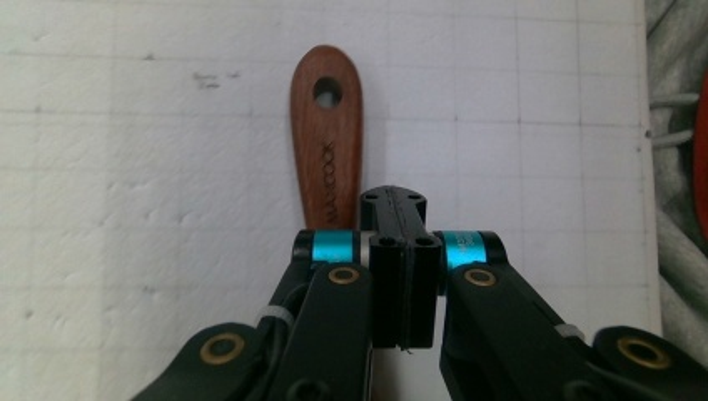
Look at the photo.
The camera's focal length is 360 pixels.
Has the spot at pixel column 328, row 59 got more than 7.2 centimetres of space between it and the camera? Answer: Yes.
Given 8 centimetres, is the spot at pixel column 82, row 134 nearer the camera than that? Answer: No.
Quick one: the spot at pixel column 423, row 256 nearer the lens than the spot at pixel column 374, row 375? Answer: Yes.
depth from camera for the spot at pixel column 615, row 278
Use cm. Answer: 13.0 centimetres.
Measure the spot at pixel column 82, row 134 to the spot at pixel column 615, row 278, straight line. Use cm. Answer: 19.3 centimetres.
